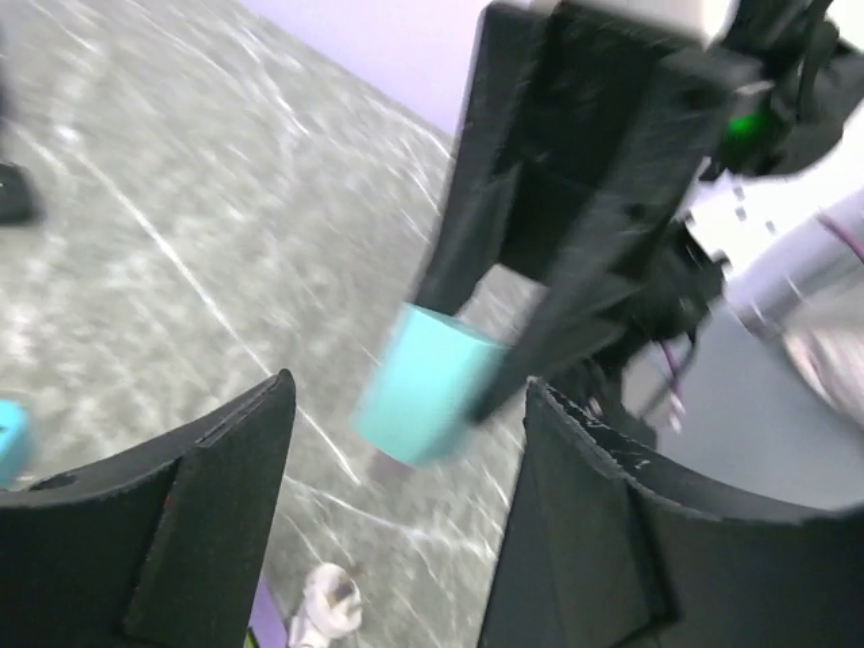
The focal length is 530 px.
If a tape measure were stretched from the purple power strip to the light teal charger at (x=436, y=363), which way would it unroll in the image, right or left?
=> Right.
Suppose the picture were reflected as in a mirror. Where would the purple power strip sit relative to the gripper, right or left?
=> Right.
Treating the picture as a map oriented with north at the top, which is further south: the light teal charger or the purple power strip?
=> The purple power strip.
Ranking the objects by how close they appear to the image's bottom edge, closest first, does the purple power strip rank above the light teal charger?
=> Yes.
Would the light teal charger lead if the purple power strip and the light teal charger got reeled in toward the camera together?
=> Yes.
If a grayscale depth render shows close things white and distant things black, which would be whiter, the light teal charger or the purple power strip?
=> The light teal charger.
